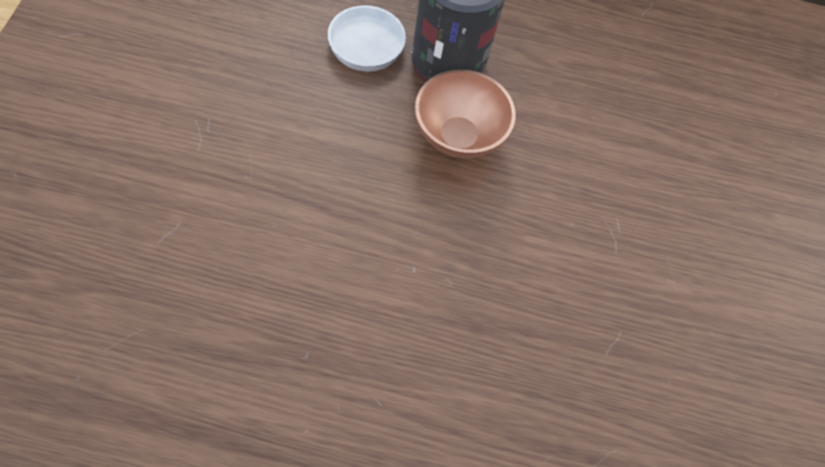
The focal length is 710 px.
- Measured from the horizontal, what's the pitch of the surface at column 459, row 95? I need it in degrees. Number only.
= 49
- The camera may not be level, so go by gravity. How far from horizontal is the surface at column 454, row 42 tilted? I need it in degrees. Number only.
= 90
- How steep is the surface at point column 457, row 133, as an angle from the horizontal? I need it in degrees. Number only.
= 0
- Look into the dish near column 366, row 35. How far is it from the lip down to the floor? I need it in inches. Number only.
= 0.4
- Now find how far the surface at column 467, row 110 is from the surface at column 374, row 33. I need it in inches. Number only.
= 5.0
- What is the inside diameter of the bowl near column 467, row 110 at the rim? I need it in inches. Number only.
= 3.3
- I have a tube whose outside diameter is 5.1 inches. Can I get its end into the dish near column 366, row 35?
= No.
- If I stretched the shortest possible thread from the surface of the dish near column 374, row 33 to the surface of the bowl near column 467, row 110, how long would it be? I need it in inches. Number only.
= 2.2
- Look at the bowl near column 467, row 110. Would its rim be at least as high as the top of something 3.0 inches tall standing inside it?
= No.
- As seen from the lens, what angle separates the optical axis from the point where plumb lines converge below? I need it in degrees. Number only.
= 27
